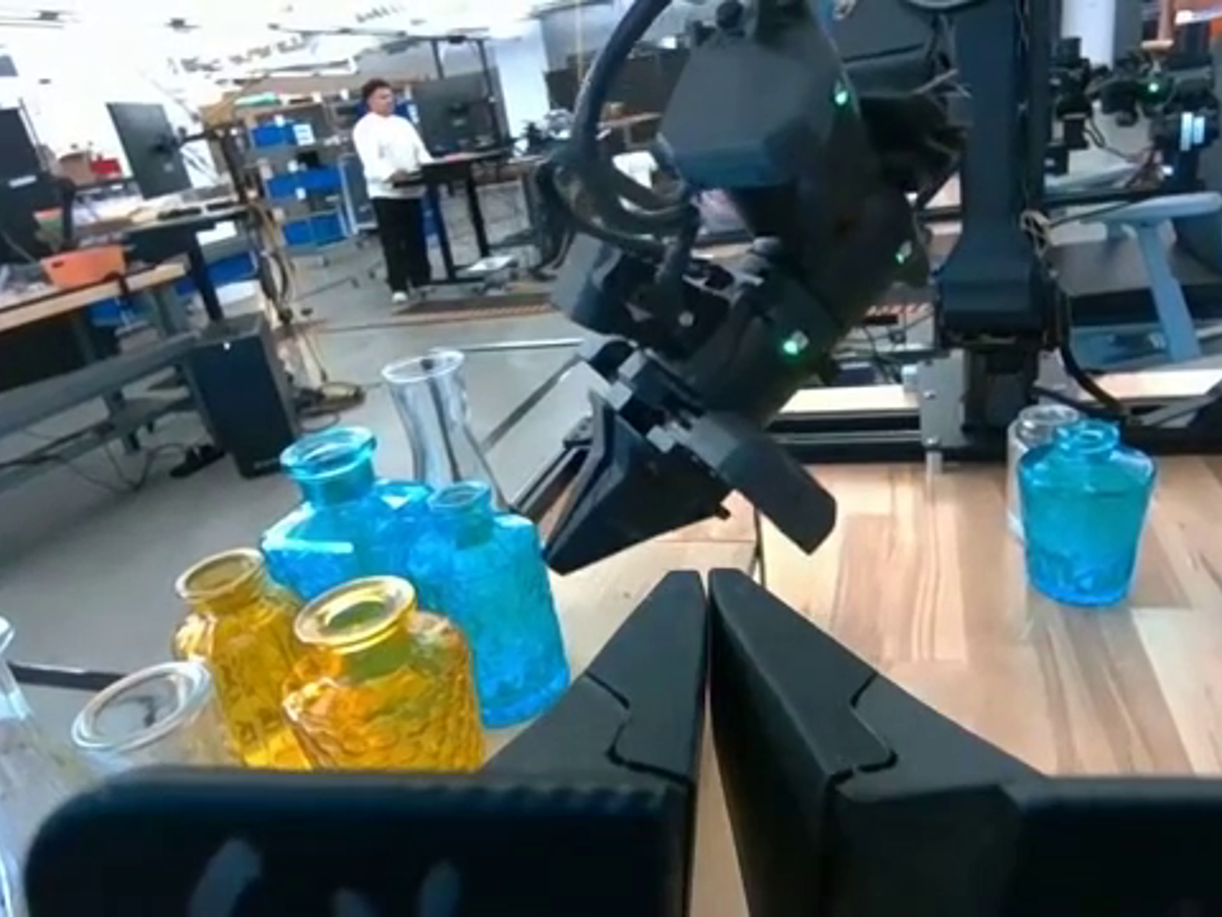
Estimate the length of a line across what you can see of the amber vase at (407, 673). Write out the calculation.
True size ~ 6.7 cm
Edge pixels: (294, 673), (469, 673)
Size in the image = 469 - 294 = 175 px
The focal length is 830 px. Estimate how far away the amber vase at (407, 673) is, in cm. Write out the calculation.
Distance from the camera = focal length * true size / size in the image = 830 * 6.7 / 175 = 31.8 cm
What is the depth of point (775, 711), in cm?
7.2
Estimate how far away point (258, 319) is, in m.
3.495
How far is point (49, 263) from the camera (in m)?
3.318
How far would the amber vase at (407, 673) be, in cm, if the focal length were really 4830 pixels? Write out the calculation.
Distance from the camera = focal length * true size / size in the image = 4830 * 6.7 / 175 = 184.9 cm
